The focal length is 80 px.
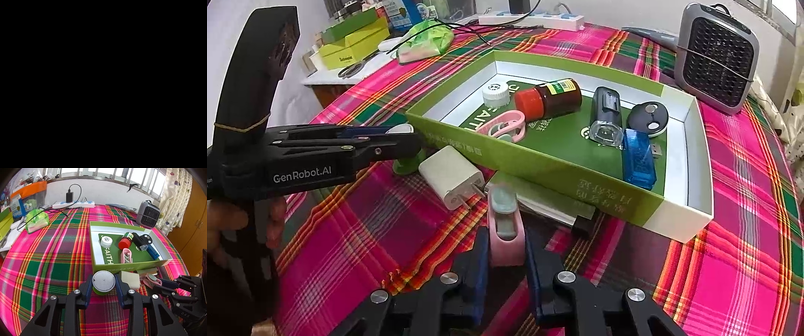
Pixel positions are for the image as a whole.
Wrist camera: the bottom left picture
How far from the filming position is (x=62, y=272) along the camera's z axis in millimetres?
139

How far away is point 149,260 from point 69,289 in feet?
0.711

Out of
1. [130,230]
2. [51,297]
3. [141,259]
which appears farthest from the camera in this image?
[130,230]

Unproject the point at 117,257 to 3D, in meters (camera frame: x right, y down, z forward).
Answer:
(0.033, 0.002, 0.185)

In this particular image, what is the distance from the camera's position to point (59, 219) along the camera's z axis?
26.1cm

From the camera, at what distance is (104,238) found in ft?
0.631

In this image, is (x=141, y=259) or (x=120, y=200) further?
(x=120, y=200)

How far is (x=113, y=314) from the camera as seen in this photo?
0.107 meters

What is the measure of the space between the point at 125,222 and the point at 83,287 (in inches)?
13.08

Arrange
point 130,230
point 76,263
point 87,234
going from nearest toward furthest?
point 76,263, point 87,234, point 130,230

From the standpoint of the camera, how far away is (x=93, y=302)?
11.6 centimetres

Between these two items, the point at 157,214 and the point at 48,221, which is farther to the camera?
the point at 157,214

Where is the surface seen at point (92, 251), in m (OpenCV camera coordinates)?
(-0.019, -0.008, 0.143)

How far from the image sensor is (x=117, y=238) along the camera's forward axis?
0.769 feet

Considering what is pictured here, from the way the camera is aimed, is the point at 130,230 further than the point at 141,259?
Yes

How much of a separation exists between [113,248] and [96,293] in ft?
0.394

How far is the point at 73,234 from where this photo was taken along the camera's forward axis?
21.4 centimetres

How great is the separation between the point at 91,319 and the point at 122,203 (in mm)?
771

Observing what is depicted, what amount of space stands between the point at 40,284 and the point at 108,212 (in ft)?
1.399

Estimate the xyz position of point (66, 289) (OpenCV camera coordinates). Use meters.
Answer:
(-0.065, 0.059, 0.121)

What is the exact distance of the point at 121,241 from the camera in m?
0.185

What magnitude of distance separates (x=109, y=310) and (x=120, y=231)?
22.7 cm

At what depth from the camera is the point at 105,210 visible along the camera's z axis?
0.394 meters
